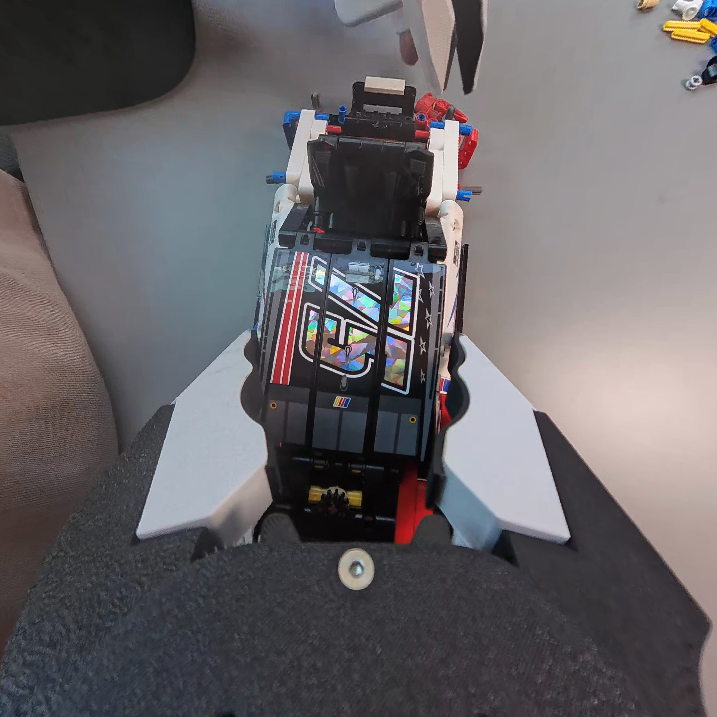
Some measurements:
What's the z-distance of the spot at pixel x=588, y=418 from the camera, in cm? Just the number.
18.4
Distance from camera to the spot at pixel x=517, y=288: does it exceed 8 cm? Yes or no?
Yes.
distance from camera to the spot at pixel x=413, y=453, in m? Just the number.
0.122
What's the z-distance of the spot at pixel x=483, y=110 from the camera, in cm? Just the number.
20.8
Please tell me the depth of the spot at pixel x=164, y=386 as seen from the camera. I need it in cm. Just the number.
18.9
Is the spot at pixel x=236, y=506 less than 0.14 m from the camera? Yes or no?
Yes.
